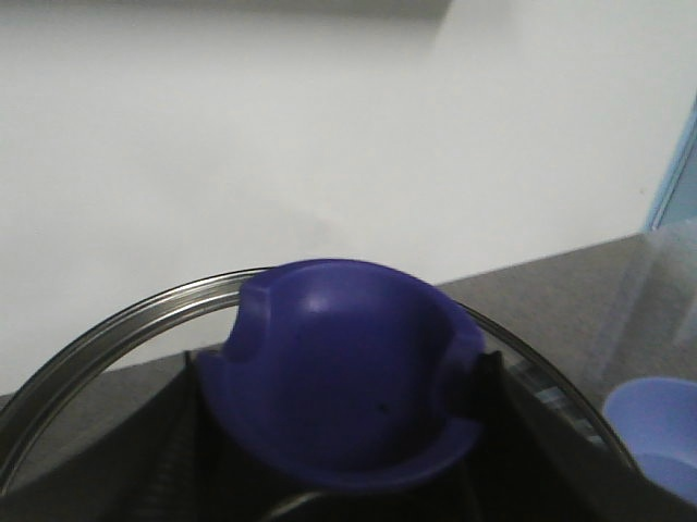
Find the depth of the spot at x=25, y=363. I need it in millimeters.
I'd say 386 millimeters.

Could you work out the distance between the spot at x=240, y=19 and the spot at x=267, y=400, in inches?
It's about 11.5 inches.

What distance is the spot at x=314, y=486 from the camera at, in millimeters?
Maybe 86 millimeters.

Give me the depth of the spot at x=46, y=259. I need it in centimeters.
It's about 35.4 centimeters away.

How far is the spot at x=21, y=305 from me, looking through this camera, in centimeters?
It's about 36.2 centimeters away.

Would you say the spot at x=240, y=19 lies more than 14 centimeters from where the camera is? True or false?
True

